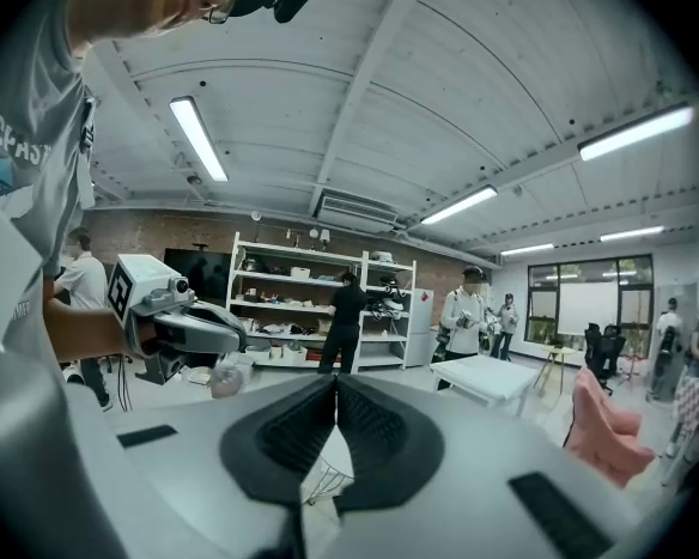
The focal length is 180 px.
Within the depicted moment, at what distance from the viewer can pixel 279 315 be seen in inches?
109.22

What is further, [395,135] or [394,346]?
[394,346]

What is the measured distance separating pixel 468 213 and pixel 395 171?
1671 millimetres

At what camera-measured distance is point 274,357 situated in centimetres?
234.2

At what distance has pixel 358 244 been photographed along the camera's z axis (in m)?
3.48

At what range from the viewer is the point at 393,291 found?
293.0 cm

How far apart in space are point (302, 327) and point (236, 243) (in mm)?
1550

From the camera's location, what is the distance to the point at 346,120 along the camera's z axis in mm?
1198

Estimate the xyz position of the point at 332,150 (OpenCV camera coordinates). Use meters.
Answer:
(-0.155, -1.282, 1.562)

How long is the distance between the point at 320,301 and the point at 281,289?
69.4cm

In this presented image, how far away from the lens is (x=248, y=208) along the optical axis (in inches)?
106.78

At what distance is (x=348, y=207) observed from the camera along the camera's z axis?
2.68 m

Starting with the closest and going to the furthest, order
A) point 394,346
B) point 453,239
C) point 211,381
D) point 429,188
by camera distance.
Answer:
1. point 211,381
2. point 429,188
3. point 394,346
4. point 453,239

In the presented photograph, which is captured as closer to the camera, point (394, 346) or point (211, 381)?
point (211, 381)

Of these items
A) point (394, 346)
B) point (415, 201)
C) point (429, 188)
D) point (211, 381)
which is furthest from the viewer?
point (394, 346)

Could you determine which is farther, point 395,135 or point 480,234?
point 480,234

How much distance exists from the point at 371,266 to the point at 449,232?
6.903 ft

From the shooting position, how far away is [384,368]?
9.734ft

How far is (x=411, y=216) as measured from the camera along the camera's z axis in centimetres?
320.4

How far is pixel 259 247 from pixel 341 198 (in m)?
1.40

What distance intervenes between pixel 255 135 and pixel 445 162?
2.12 m

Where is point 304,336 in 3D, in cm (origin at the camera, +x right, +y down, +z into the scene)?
(-63.4, 82.0, 243.7)

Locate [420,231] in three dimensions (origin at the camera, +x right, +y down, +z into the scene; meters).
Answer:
(1.620, -1.085, 3.910)
